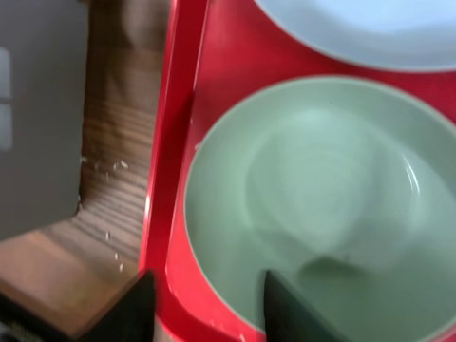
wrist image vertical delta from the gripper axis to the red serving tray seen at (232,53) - up by 0.06 meters
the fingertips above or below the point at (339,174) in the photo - below
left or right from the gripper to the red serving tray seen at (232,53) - right
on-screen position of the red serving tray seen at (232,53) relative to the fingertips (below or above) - above
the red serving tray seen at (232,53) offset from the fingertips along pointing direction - 0.11 meters
